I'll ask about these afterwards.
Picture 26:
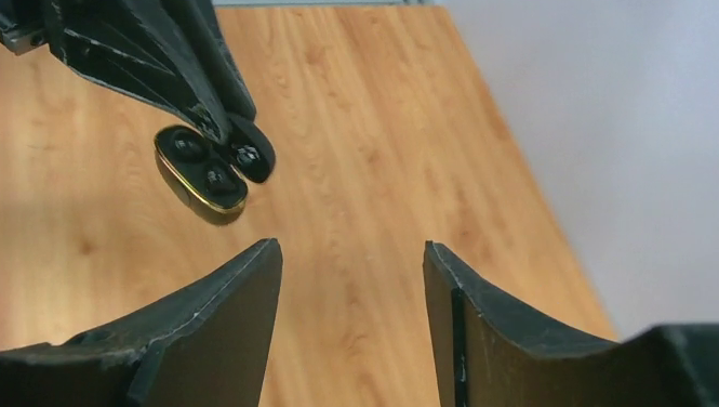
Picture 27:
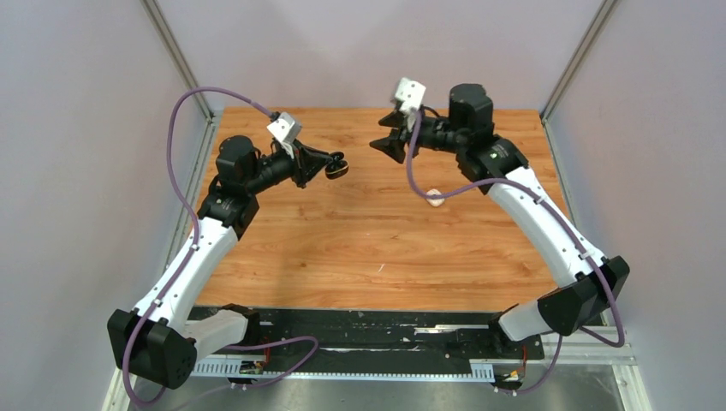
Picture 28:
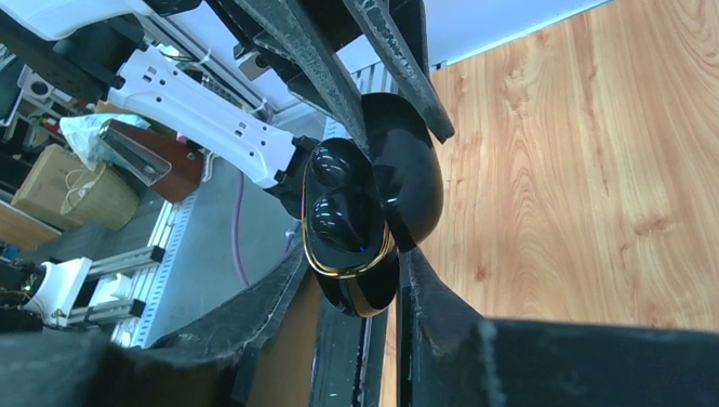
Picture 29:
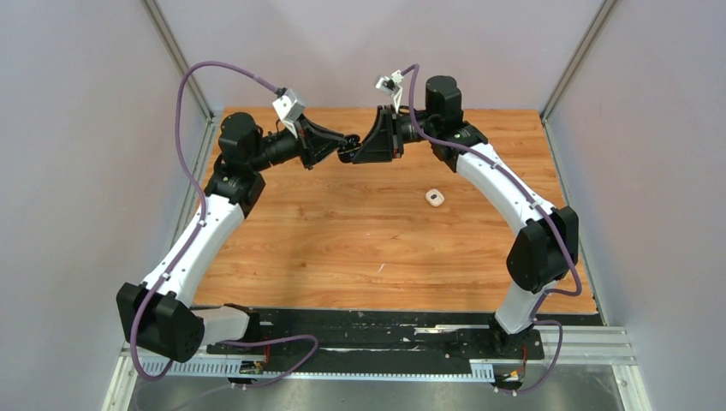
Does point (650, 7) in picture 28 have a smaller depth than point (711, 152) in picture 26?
nope

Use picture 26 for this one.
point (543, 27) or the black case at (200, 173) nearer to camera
the black case at (200, 173)

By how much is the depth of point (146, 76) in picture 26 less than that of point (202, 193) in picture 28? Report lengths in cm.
75.0 cm

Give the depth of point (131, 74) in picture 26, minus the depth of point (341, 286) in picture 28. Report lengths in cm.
10.3 cm

